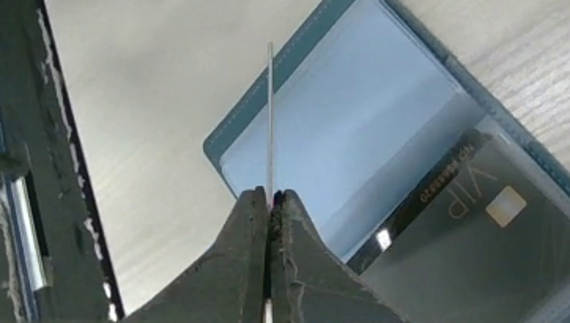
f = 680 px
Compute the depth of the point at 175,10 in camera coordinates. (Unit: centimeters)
33.5

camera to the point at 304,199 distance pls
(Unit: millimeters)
260

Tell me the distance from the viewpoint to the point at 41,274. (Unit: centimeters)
37.0

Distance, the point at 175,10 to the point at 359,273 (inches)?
6.6

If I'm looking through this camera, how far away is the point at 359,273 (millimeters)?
241

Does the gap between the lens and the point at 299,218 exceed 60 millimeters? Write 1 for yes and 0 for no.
1

